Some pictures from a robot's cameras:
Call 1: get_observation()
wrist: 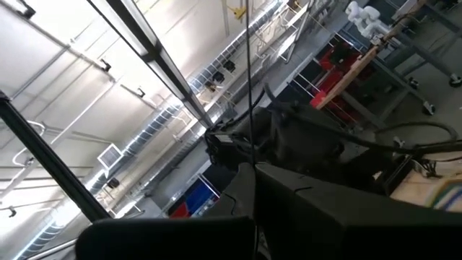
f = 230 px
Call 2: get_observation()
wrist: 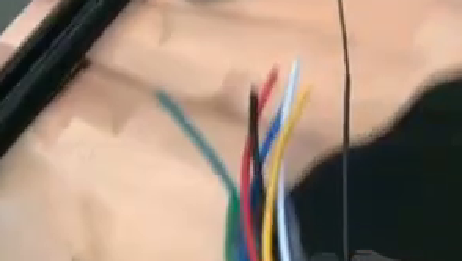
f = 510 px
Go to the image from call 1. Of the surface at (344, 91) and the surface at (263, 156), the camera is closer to the surface at (263, 156).
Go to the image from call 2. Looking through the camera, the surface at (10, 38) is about 62 cm away.
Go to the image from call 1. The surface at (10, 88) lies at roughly 215 cm from the camera.
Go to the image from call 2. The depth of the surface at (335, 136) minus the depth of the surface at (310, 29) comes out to -7 cm.
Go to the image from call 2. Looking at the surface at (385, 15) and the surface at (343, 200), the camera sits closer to the surface at (343, 200).
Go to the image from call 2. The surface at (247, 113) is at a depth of 35 cm.
